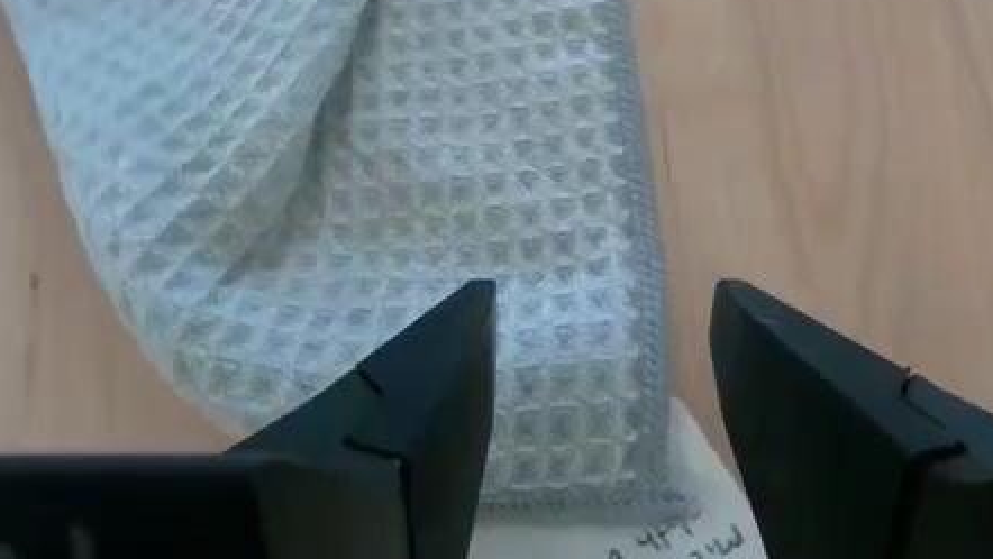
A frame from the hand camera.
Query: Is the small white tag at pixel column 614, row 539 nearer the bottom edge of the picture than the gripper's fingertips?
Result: Yes.
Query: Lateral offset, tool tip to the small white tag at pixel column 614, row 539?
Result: It comes to 0.4 cm to the right.
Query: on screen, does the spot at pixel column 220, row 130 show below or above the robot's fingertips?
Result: In the photo, the spot at pixel column 220, row 130 is above the robot's fingertips.
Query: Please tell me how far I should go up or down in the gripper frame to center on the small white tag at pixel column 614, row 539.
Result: The gripper should go 4.8 cm down.
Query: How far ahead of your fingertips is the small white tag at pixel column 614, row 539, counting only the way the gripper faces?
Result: About 0.6 cm, forward only.
